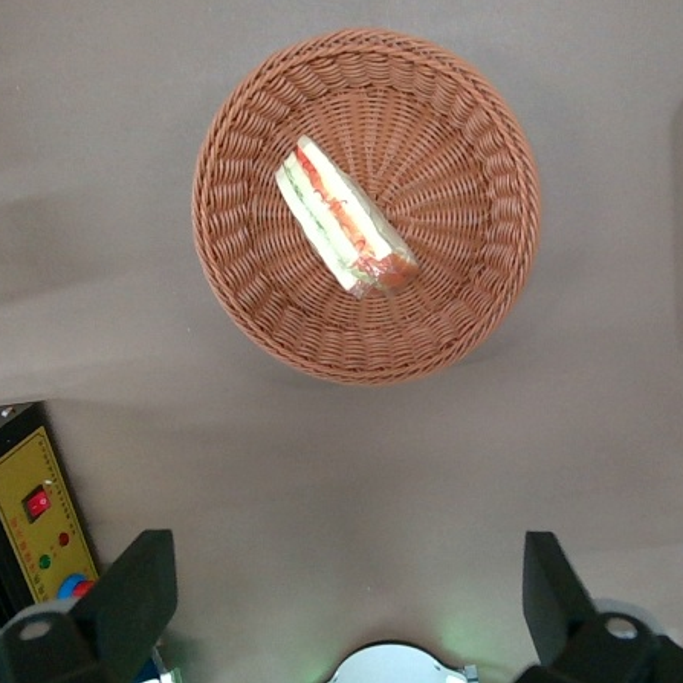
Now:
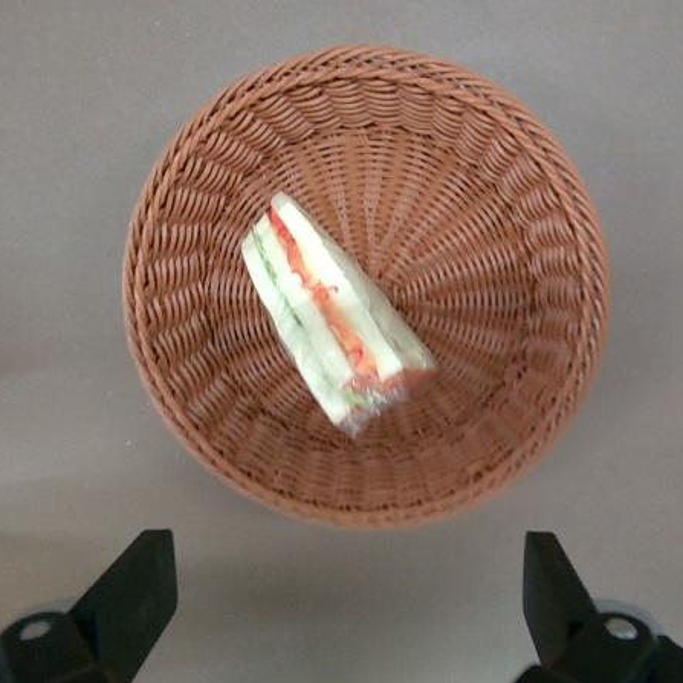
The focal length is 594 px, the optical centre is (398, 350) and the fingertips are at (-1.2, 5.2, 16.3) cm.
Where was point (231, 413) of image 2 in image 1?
[268, 302]
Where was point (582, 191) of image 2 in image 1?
[520, 133]
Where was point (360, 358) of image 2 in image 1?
[363, 246]
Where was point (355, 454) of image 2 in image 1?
[359, 334]
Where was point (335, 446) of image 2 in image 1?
[344, 329]
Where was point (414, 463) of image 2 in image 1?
[403, 339]
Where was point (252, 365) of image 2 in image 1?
[282, 268]
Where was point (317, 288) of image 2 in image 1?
[332, 201]
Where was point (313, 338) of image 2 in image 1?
[330, 235]
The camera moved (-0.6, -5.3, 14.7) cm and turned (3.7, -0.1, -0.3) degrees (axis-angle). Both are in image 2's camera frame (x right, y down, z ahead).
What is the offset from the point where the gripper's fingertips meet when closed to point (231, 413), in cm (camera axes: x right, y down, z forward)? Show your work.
In image 1: (268, 302)
Lens distortion: small
Without the rotation = (268, 302) rotated by (-3.7, 0.1, 0.3) degrees = (270, 340)
Disparity in y = 340 - 413 = -73 px
Pixels from centre = 340 - 350 = -10 px
Depth = (focal length * move down - pixels from centre * move ahead) / disparity = (594 * (-5.3) - (-10) * 14.7) / (-73) = (-3148.2 - (-147)) / (-73) = -3001.2 / (-73) = 41.1 cm
Right of the camera = (x - centre x) * depth / focal length = (231 - 398) * 41.1 / 594 = -11.6 cm
Down from the camera = (y - centre y) * depth / focal length = (413 - 350) * 41.1 / 594 = 4.4 cm
From the fingertips = (right, down, depth) - fingertips = (-11.6, 4.4, 41.1) - (-1.2, 5.2, 16.3) = (-10.4, -0.8, 24.8) cm
Is that point where the fingertips would close? no
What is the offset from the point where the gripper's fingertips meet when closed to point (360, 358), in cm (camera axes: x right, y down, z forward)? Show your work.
In image 1: (363, 246)
Lens distortion: small
Without the rotation = (363, 246) rotated by (-3.7, 0.1, 0.3) degrees = (365, 285)
Disparity in y = 285 - 358 = -73 px
Pixels from centre = 285 - 350 = -65 px
Depth = (focal length * move down - pixels from centre * move ahead) / disparity = (594 * (-5.3) - (-65) * 14.7) / (-73) = (-3148.2 - (-955.5)) / (-73) = -2192.7 / (-73) = 30.0 cm
Right of the camera = (x - centre x) * depth / focal length = (360 - 398) * 30.0 / 594 = -1.9 cm
Down from the camera = (y - centre y) * depth / focal length = (358 - 350) * 30.0 / 594 = 0.4 cm
From the fingertips = (right, down, depth) - fingertips = (-1.9, 0.4, 30.0) - (-1.2, 5.2, 16.3) = (-0.7, -4.8, 13.7) cm
Is that point where the fingertips would close? no
